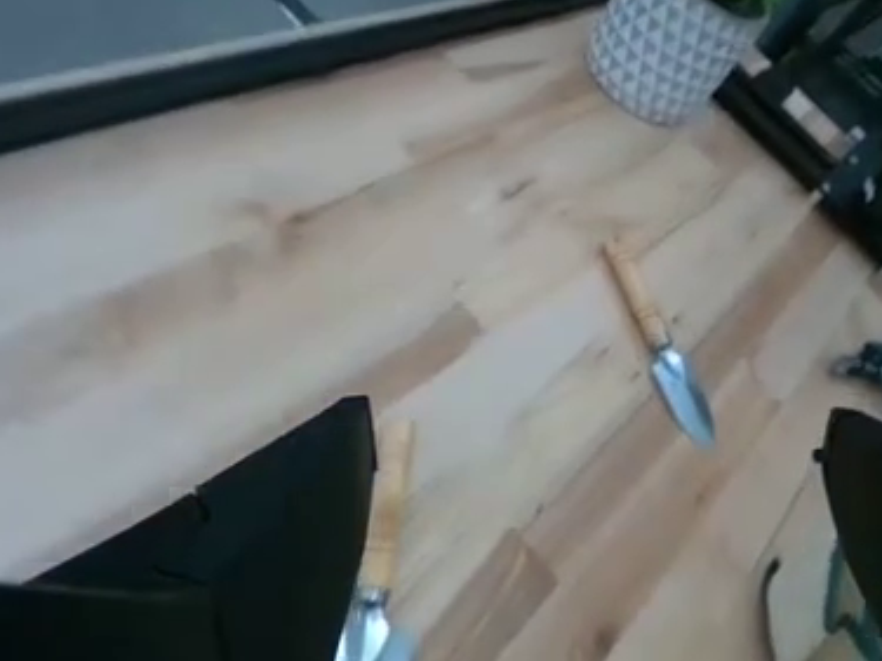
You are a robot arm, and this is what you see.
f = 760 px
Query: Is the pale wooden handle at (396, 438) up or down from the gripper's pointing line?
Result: Down.
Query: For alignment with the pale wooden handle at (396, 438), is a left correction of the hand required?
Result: Yes.
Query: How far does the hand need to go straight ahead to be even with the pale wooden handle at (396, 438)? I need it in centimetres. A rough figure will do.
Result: 26 cm.
